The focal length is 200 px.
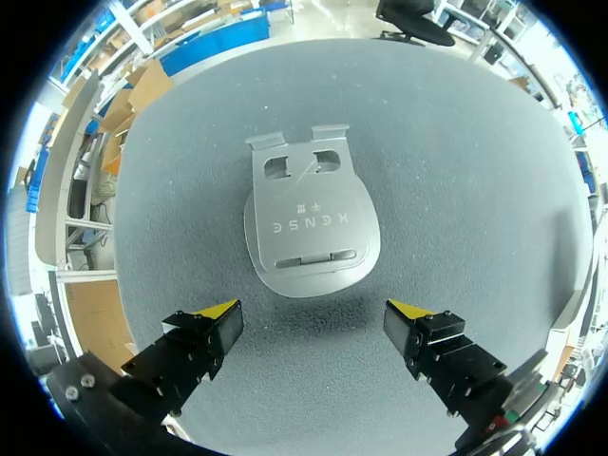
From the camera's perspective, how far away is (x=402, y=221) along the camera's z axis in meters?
0.13

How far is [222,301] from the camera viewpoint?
0.12 metres

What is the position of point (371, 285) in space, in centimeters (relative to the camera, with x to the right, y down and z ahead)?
(3.8, 3.3, 12.4)

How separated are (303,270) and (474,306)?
148 millimetres

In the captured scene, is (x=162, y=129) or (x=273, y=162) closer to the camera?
(x=273, y=162)

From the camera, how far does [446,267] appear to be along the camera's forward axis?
0.408ft

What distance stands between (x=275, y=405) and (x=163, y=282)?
0.439 ft

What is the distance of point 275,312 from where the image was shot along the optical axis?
0.404 feet

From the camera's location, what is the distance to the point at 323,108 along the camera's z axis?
0.453 ft

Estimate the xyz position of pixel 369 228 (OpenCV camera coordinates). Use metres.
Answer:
(0.036, -0.004, 0.126)

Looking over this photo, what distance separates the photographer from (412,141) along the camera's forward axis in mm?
134

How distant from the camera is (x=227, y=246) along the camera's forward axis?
0.419 ft

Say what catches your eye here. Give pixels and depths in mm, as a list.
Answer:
- silver metal phone stand [309, 223]: 107 mm

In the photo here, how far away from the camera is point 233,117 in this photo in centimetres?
13.9

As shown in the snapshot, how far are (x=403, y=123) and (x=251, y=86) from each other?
0.462ft

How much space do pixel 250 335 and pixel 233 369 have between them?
0.04m

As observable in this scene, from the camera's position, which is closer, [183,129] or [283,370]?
[283,370]

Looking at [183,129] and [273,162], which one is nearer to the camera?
[273,162]
